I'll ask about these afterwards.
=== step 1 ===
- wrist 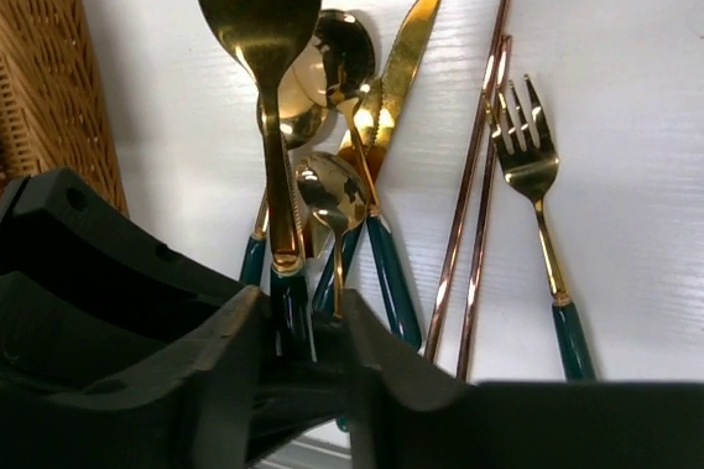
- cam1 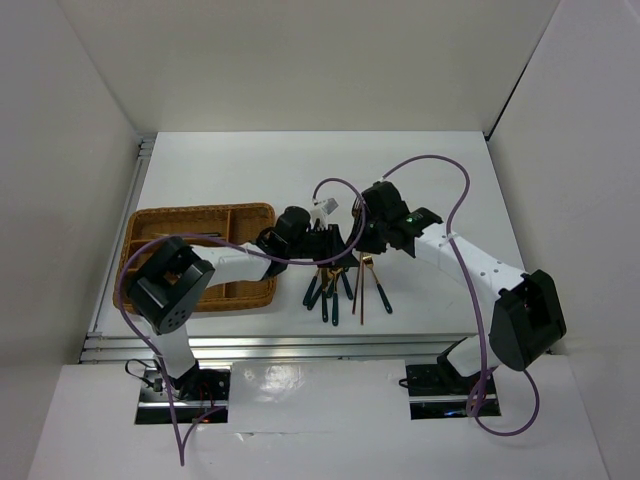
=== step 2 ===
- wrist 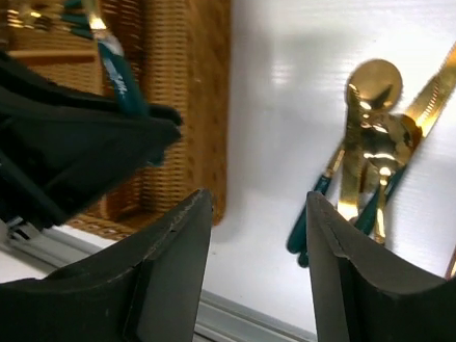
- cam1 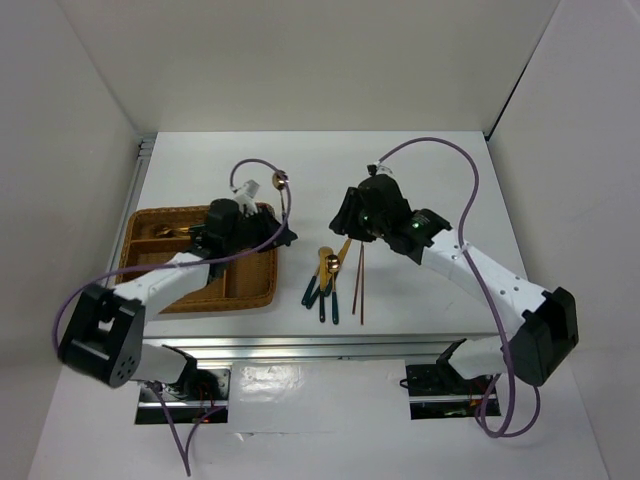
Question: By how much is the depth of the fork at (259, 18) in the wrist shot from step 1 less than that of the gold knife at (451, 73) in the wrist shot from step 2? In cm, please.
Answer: 15 cm

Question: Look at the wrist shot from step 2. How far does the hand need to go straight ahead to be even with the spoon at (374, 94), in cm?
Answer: around 16 cm

